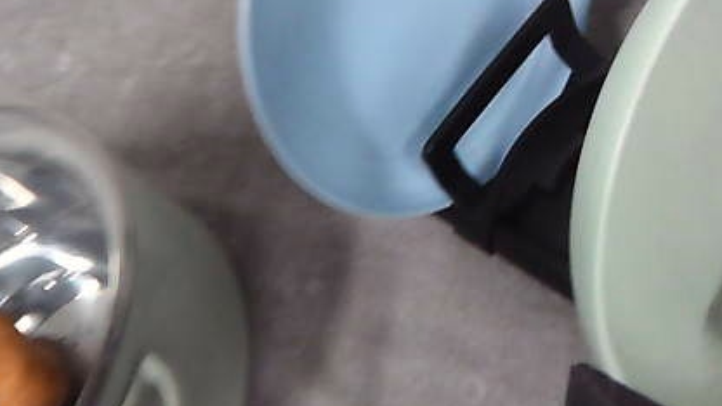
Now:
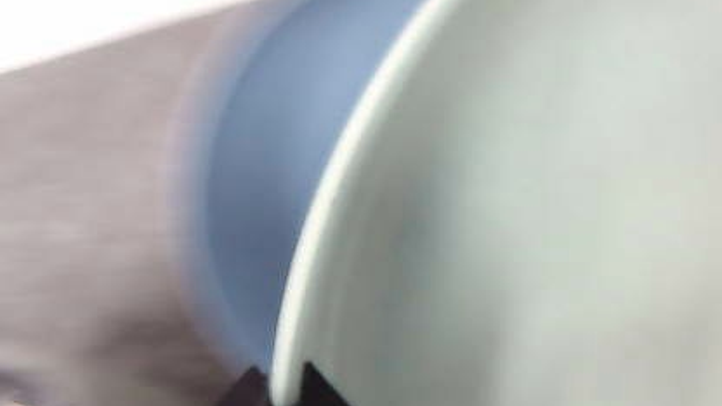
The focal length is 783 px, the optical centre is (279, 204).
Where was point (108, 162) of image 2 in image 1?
[110, 0]
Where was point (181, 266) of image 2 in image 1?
[182, 100]
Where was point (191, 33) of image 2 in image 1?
out of view
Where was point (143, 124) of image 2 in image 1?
out of view
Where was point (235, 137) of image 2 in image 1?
out of view
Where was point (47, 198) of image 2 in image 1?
[43, 31]
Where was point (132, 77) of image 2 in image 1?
out of view
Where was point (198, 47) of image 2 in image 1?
out of view
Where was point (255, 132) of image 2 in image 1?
out of view
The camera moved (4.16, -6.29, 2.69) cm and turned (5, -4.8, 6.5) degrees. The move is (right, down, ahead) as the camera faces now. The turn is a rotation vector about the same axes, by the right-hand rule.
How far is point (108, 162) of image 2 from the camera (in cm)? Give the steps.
Match in image 1: (110, 0)
Lens distortion: small
With the camera's turn undone = (110, 0) rotated by (-5, 4.8, -6.5) degrees = (162, 90)
Disparity in y = 90 - 162 = -72 px
Pixels from centre = 90 - 204 = -114 px
Depth = (focal length · move down - pixels from centre · move ahead) / disparity = (783 · (-6.29) - (-114) · 2.69) / (-72) = (-4925.07 - (-306.66)) / (-72) = -4618.41 / (-72) = 64.1 cm
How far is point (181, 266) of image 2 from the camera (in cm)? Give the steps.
Match in image 1: (182, 100)
Lens distortion: small
With the camera's turn undone = (182, 100) rotated by (-5, 4.8, -6.5) degrees = (241, 177)
Disparity in y = 177 - 266 = -89 px
Pixels from centre = 177 - 204 = -27 px
Depth = (focal length · move down - pixels from centre · move ahead) / disparity = (783 · (-6.29) - (-27) · 2.69) / (-89) = (-4925.07 - (-72.63)) / (-89) = -4852.44 / (-89) = 54.5 cm
